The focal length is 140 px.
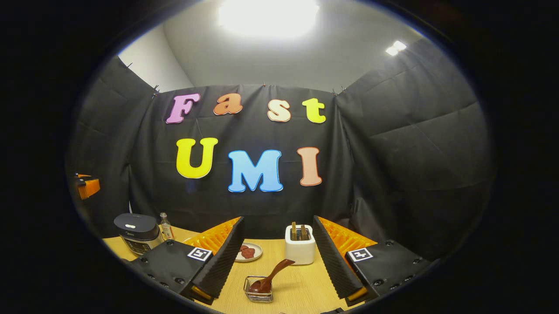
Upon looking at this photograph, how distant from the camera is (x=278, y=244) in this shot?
66.7 cm

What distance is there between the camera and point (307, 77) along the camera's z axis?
238.9cm

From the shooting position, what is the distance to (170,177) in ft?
2.597

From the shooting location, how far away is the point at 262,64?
2130 millimetres

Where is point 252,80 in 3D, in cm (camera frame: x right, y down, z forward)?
(-62.1, -201.3, 262.9)

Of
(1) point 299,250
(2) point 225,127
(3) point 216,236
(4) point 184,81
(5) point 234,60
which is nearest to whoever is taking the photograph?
(3) point 216,236

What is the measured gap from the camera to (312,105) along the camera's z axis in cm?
123.1

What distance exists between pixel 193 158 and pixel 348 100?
140.8cm

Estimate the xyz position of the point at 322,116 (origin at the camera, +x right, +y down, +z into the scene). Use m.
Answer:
(0.390, -0.465, 1.215)

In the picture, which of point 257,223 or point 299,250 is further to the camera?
point 257,223

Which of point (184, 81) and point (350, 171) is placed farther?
point (184, 81)

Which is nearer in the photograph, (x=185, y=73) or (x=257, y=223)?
(x=257, y=223)

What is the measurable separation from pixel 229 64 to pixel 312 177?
9.566ft

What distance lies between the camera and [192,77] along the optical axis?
7.555ft

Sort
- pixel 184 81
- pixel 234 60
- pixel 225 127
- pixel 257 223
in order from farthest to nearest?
pixel 184 81 > pixel 234 60 > pixel 225 127 > pixel 257 223

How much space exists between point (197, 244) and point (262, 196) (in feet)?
2.911

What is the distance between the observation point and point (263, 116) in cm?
108.5

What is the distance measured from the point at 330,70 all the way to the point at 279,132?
2.240 metres

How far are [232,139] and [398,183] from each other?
1147 mm

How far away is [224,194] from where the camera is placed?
0.882 metres

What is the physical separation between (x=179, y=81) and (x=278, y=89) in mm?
2626

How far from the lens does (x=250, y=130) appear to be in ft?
3.378

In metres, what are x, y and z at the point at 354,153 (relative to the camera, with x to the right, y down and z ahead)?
(0.580, -0.060, 0.990)
